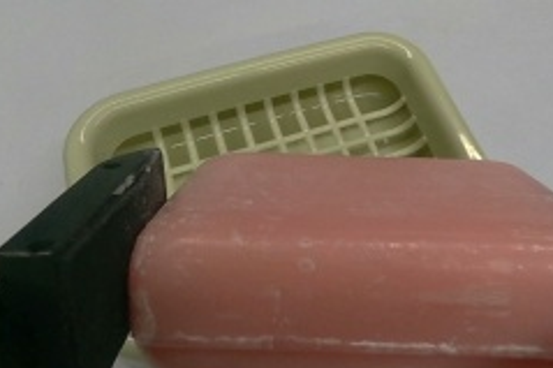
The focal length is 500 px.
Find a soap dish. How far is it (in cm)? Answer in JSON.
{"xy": [345, 96], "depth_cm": 18.0}
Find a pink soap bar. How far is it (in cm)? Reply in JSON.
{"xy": [338, 274], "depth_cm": 6.7}
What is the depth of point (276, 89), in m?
0.174
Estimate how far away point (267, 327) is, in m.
0.068
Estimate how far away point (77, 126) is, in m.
0.153
